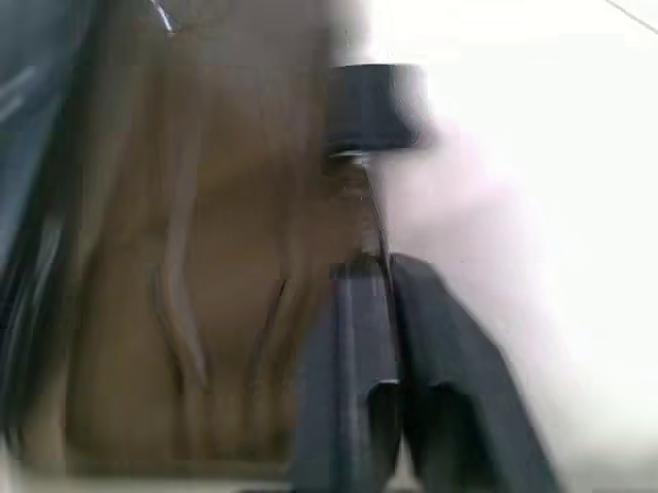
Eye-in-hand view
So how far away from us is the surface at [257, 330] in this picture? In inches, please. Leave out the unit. 3.7
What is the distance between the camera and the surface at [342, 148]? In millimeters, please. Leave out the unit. 105
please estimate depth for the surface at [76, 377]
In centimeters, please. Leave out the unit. 9.4
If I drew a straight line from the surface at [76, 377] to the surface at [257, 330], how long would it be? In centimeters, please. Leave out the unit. 4.4
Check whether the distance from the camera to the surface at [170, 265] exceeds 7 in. No
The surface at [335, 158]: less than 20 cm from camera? Yes
